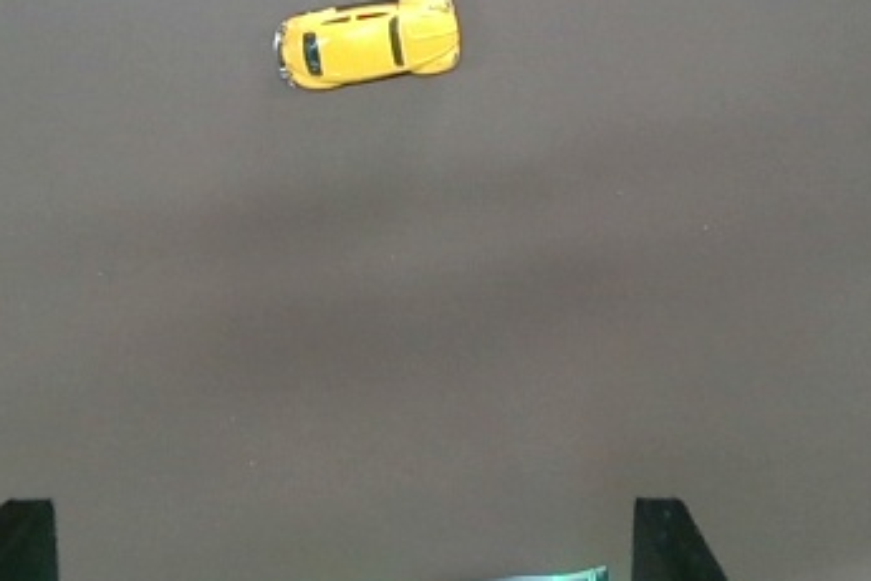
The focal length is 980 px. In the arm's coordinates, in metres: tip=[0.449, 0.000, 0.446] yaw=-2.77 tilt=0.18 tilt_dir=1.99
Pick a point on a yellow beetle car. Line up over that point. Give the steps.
Yellow beetle car: pixel (359, 44)
Spot straight below the gripper: (384, 59)
Gap right in the image ≈ -0.015 m
Gap up in the image ≈ 0.009 m
Image right, in the arm's axes = (cos(yaw), sin(yaw)) = (cos(-2.77), sin(-2.77)) = (-0.932, -0.363)
Image up, in the arm's axes = (-sin(yaw), cos(yaw)) = (0.363, -0.932)
Move = gap right × image right + gap up × image up = -0.015 × (-0.932, -0.363) + 0.009 × (0.363, -0.932) = (0.017, -0.003) m
New position = tip + move = (0.449, 0.000) + (0.017, -0.003) = (0.466, -0.003) m
Length of the move = √(0.017² + (-0.003)²) = 0.017 m
Lined up before the move (within 0.02 m)? 0.017 < 0.02, so yes
